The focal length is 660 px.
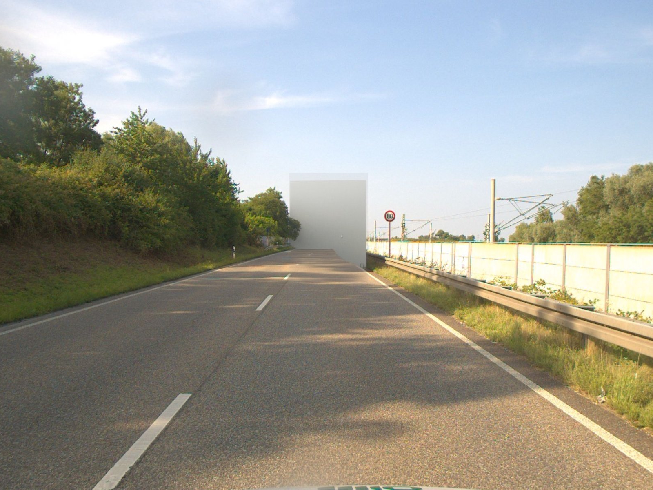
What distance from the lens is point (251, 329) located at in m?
11.5

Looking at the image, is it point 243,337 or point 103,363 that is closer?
point 103,363

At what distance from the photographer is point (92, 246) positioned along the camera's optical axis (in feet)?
102

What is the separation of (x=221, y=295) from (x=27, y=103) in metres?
34.5

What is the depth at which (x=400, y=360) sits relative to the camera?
8.71 metres

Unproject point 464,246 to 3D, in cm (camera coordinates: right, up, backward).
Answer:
(998, -6, -4748)

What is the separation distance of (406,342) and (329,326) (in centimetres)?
204

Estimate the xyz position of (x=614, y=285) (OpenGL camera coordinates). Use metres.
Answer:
(12.09, -1.63, -27.53)

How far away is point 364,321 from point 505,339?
132 inches

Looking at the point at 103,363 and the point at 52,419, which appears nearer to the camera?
the point at 52,419

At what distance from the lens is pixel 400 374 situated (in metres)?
7.66

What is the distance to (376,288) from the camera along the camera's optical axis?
22.2 m

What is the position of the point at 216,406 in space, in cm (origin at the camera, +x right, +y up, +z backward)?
(-102, -143, -612)

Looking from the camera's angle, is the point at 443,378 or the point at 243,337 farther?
the point at 243,337

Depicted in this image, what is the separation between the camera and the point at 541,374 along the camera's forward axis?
7881mm

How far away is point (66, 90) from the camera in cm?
5517

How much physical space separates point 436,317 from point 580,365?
19.7 feet

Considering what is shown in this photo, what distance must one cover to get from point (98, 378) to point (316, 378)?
2.42 meters

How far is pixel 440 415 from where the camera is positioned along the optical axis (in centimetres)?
594

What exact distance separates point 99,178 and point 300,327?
2769cm

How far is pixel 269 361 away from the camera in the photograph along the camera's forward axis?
8.39 metres

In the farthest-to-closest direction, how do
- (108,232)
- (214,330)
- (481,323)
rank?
(108,232)
(481,323)
(214,330)

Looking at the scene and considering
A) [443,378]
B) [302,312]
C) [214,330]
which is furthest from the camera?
[302,312]
